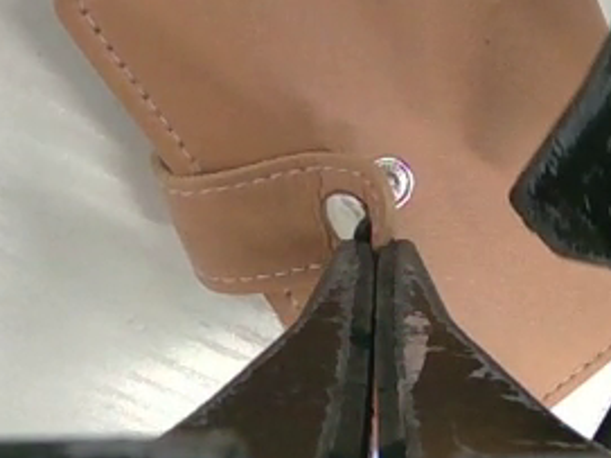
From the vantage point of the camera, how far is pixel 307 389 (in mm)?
90

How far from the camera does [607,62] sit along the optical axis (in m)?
0.107

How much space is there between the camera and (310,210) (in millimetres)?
151

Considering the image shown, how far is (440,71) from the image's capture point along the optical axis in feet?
0.498

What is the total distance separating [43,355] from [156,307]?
0.065ft

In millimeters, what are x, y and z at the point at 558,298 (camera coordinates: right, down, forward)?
(43, 12, 164)

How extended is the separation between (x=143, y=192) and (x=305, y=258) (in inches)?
1.22

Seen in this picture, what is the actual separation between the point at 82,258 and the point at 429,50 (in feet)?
0.221

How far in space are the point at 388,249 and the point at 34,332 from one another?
67 mm

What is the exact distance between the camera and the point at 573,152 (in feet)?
0.399

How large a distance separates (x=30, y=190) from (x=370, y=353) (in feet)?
0.272

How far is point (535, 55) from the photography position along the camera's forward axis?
15.6cm

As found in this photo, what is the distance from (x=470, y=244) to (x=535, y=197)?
0.027 metres

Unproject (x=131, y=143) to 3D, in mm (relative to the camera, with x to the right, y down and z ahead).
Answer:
(-28, -15, 164)

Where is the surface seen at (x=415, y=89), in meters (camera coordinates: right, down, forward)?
(0.018, -0.022, 0.151)

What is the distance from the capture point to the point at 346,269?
0.418 ft

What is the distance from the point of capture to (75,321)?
170 mm

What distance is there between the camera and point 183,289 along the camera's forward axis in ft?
0.570
